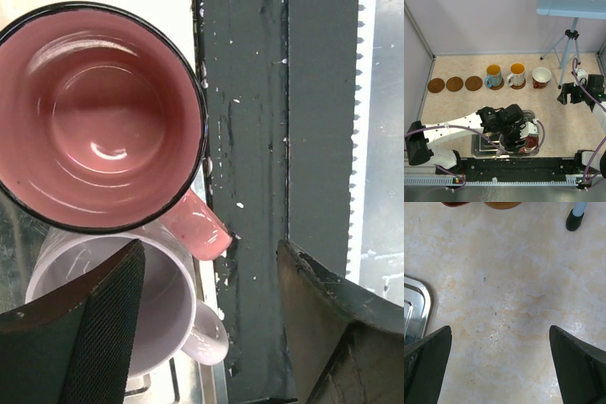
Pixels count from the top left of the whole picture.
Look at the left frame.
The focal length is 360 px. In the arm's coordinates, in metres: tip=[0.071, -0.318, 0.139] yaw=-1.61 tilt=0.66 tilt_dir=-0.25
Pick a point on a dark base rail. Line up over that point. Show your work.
Dark base rail: at (260, 168)
Where the gripper would land: (205, 236)
Offset right in the picture: about 0.058 m
Offset up in the picture: about 0.014 m
Picture right, in the arm's axes = (cos(yaw), sin(yaw)) = (cos(-1.61), sin(-1.61)) = (-0.039, -0.999)
Picture up, in the arm's axes = (-sin(yaw), cos(yaw)) = (0.999, -0.039)
Move = offset right * picture right + offset up * picture up = 0.058 * (-0.039, -0.999) + 0.014 * (0.999, -0.039) = (0.012, -0.058) m
Goal = tip + move = (0.071, -0.318) + (0.012, -0.058) = (0.083, -0.376) m
Distance to move = sqrt(0.012^2 + (-0.058)^2) = 0.059 m
Lined up before moving (within 0.02 m)? 0.059 >= 0.02, so no
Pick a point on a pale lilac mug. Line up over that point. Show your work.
Pale lilac mug: at (163, 290)
Where the gripper would land: (205, 236)
Offset right in the picture: about -0.018 m
Offset up in the picture: about -0.072 m
Picture right, in the arm's axes = (cos(yaw), sin(yaw)) = (cos(-1.61), sin(-1.61)) = (-0.039, -0.999)
Picture up, in the arm's axes = (-sin(yaw), cos(yaw)) = (0.999, -0.039)
Move = offset right * picture right + offset up * picture up = -0.018 * (-0.039, -0.999) + (-0.072) * (0.999, -0.039) = (-0.071, 0.021) m
Goal = tip + move = (0.071, -0.318) + (-0.071, 0.021) = (0.000, -0.297) m
Distance to move = sqrt((-0.071)^2 + 0.021^2) = 0.074 m
Lined up before moving (within 0.02 m)? 0.074 >= 0.02, so no
